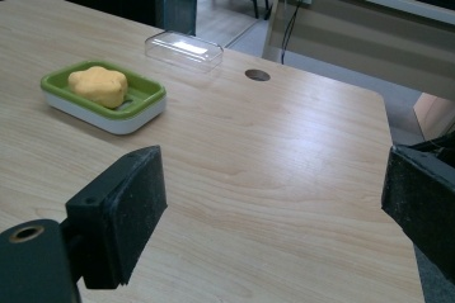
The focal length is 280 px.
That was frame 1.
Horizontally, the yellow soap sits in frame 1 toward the left.
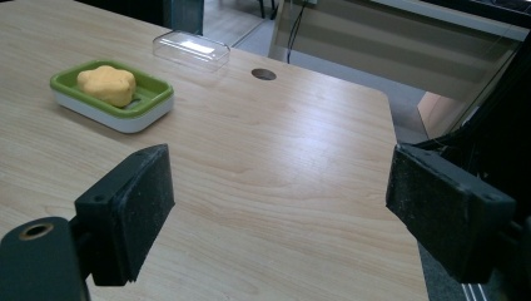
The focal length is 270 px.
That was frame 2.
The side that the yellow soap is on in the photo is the left.
